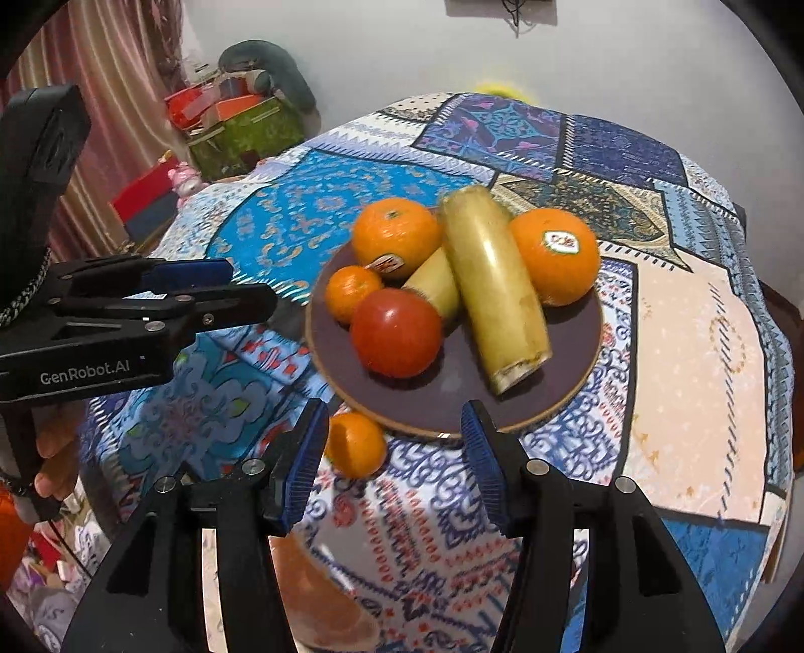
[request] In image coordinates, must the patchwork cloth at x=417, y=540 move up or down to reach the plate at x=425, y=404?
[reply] up
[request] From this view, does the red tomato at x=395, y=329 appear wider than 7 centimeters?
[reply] no
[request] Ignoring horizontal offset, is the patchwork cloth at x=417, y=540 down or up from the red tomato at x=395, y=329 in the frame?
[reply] down
